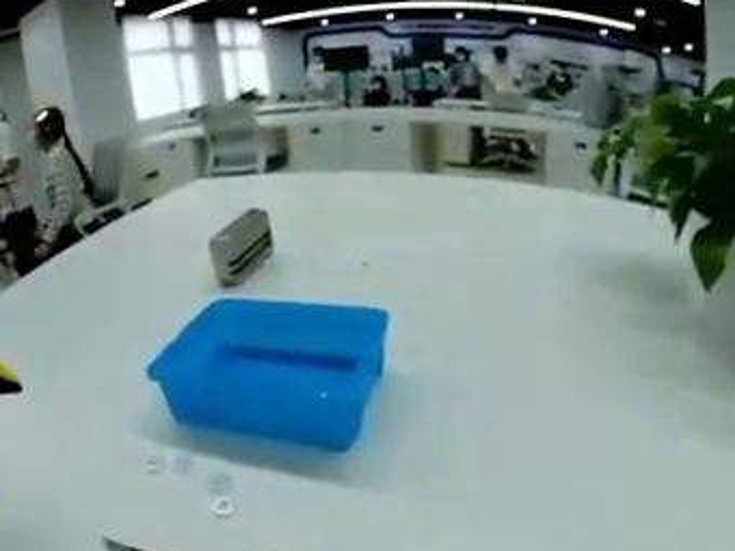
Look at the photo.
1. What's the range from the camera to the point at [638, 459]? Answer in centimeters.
28.0 centimeters.
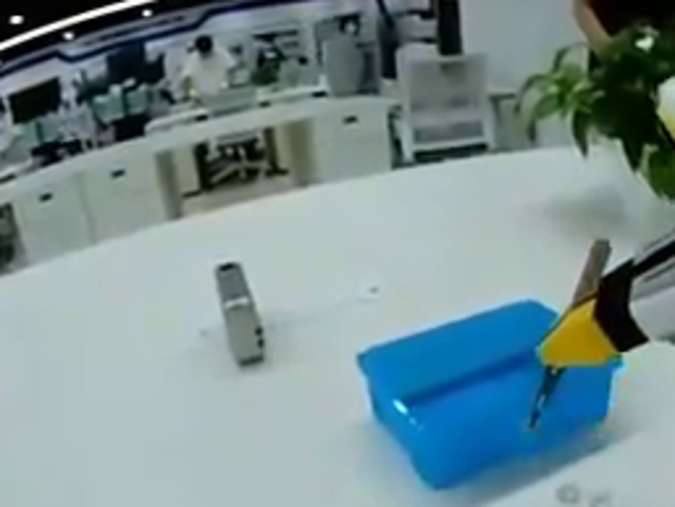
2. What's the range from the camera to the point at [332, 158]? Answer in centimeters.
284.4 centimeters.
